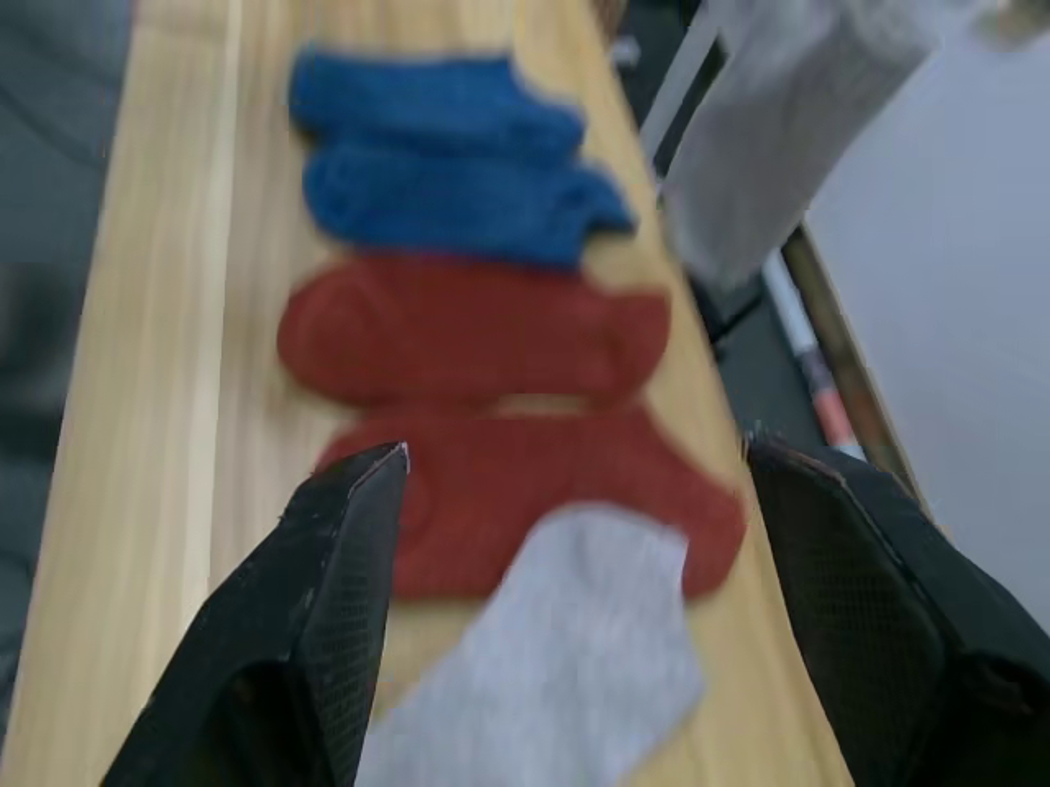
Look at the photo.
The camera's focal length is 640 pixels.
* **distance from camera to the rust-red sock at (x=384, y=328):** 27.4cm
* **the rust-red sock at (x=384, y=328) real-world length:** 18.3cm
